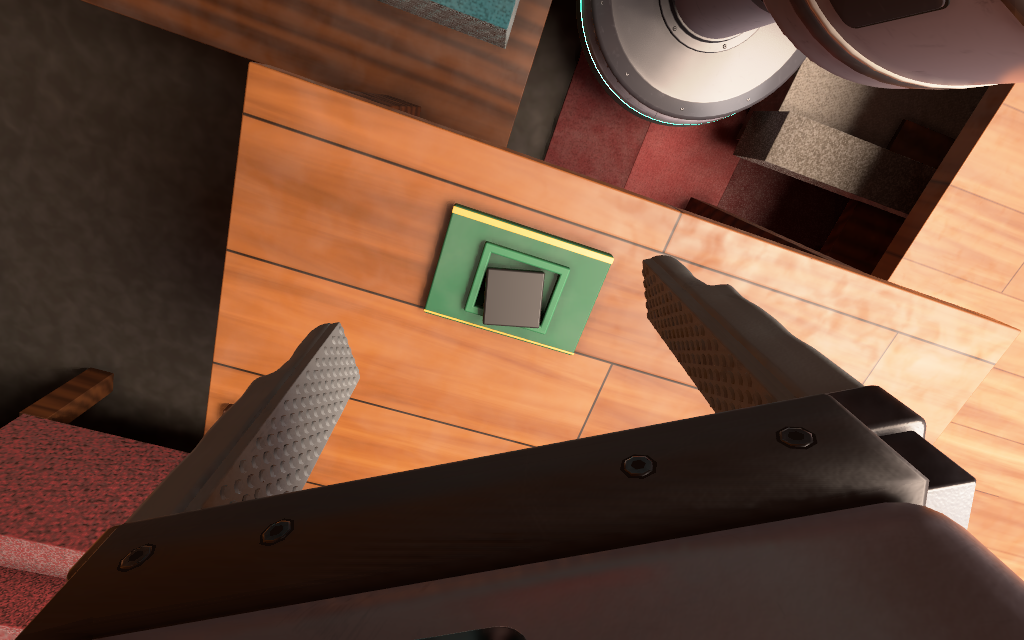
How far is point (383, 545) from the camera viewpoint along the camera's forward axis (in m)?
0.063

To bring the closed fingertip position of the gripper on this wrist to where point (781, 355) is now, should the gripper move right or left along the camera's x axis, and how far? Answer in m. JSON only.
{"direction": "right", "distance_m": 0.061}

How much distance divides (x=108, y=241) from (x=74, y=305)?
0.215 meters

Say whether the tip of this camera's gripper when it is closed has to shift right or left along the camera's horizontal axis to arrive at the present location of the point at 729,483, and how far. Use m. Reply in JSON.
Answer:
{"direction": "right", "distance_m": 0.032}

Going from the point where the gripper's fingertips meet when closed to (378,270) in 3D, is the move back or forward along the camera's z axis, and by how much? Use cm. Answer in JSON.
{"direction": "forward", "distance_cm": 28.0}

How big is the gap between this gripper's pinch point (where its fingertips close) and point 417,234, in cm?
28.9

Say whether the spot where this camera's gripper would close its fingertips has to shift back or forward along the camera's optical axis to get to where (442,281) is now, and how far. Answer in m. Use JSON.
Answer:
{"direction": "forward", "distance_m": 0.273}

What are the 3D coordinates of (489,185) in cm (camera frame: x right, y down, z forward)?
(-2.0, -11.7, 43.8)

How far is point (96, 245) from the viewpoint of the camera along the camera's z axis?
123.2 centimetres

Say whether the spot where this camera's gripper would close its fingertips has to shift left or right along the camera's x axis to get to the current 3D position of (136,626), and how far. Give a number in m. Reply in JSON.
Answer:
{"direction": "left", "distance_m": 0.040}

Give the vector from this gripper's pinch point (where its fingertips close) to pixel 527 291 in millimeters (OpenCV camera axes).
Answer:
(20, -26, 264)

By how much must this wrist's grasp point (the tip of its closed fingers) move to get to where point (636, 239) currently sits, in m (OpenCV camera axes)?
(0.120, -0.074, 0.274)

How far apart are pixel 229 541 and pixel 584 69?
3.897 ft

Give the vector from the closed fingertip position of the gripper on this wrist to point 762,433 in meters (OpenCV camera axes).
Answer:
(0.040, 0.015, -0.118)

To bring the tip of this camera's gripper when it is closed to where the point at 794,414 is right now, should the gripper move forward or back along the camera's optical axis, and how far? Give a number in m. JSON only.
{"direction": "back", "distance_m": 0.116}

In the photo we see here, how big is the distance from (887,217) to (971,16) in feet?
3.226

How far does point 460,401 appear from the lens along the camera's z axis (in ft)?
1.711

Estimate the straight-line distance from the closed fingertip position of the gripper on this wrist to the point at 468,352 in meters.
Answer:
0.318

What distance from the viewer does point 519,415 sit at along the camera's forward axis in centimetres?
53.0

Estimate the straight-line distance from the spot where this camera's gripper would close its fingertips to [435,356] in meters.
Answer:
0.325
